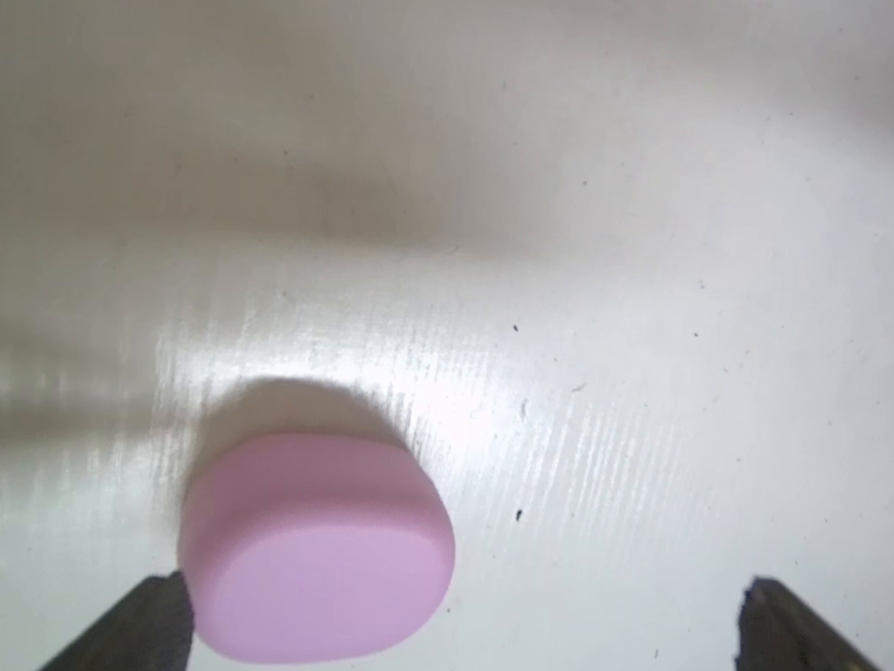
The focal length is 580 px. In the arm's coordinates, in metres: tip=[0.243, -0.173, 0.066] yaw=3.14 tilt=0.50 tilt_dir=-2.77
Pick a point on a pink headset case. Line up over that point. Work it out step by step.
Pink headset case: at (316, 563)
Going straight down, the gripper lands at: (397, 500)
Error right in the picture ≈ -0.017 m
Error up in the picture ≈ -0.006 m
Picture right, in the arm's axes = (cos(yaw), sin(yaw)) = (cos(3.14), sin(3.14)) = (-1.000, 0.002)
Picture up, in the arm's axes = (-sin(yaw), cos(yaw)) = (-0.002, -1.000)
Move = error right × picture right + error up × picture up = -0.017 × (-1.000, 0.002) + (-0.006) × (-0.002, -1.000) = (0.017, 0.006) m
New position = tip + move = (0.243, -0.173) + (0.017, 0.006) = (0.260, -0.167) m
Distance to move = √(0.017² + 0.006²) = 0.018 m
Lined up to begin with (within 0.02 m)? 0.018 < 0.02, so yes
